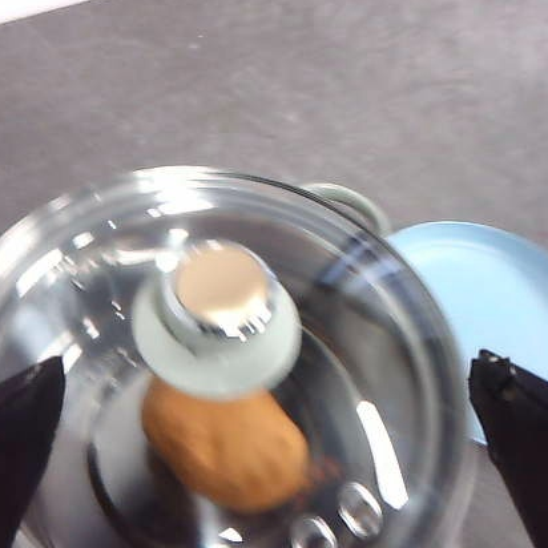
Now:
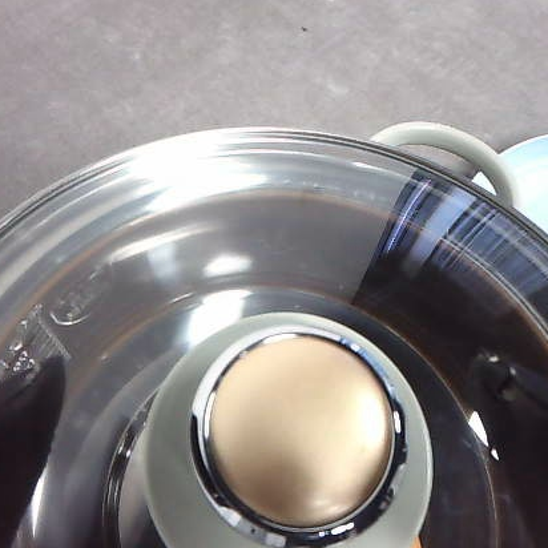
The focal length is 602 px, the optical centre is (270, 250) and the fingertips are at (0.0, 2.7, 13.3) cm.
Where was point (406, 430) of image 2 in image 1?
[277, 301]
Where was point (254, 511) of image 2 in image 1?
[198, 320]
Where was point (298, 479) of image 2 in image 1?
[219, 304]
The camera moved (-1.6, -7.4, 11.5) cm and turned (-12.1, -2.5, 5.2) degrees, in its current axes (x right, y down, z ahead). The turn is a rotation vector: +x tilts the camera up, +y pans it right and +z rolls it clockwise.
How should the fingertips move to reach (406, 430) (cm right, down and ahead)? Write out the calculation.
In image 1: (277, 301)
Lens distortion: small
With the camera's turn undone = (277, 301) rotated by (12.1, 2.5, -5.2) degrees = (302, 171)
Disparity in y = 171 - 430 = -259 px
Pixels from centre = 171 - 250 = -79 px
Depth = (focal length · move down - pixels from centre · move ahead) / disparity = (602 · (-7.4) - (-79) · 11.5) / (-259) = (-4454.8 - (-908.5)) / (-259) = -3546.3 / (-259) = 13.7 cm
Right of the camera = (x - centre x) · depth / focal length = (406 - 270) · 13.7 / 602 = 3.1 cm
Down from the camera = (y - centre y) · depth / focal length = (430 - 250) · 13.7 / 602 = 4.1 cm
From the fingertips = (right, down, depth) - fingertips = (3.1, 4.1, 13.7) - (0.0, 2.7, 13.3) = (3.1, 1.4, 0.4) cm
Between the fingers? maybe
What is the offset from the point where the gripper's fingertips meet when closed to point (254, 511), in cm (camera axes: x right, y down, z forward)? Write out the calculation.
In image 1: (198, 320)
Lens distortion: small
With the camera's turn undone = (198, 320) rotated by (12.1, 2.5, -5.2) degrees = (226, 198)
Disparity in y = 198 - 511 = -313 px
Pixels from centre = 198 - 250 = -52 px
Depth = (focal length · move down - pixels from centre · move ahead) / disparity = (602 · (-7.4) - (-52) · 11.5) / (-313) = (-4454.8 - (-598)) / (-313) = -3856.8 / (-313) = 12.3 cm
Right of the camera = (x - centre x) · depth / focal length = (254 - 270) · 12.3 / 602 = -0.3 cm
Down from the camera = (y - centre y) · depth / focal length = (511 - 250) · 12.3 / 602 = 5.3 cm
From the fingertips = (right, down, depth) - fingertips = (-0.3, 5.3, 12.3) - (0.0, 2.7, 13.3) = (-0.3, 2.6, -1.0) cm
Between the fingers? no
